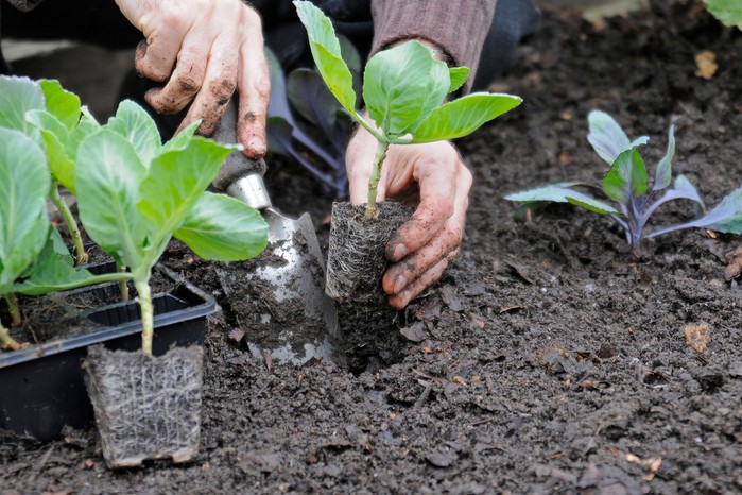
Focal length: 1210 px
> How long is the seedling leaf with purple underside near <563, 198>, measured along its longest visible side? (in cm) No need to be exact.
Approximately 8 centimetres.
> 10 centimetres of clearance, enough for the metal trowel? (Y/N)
Y.
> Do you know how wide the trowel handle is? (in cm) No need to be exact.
Approximately 3 centimetres.
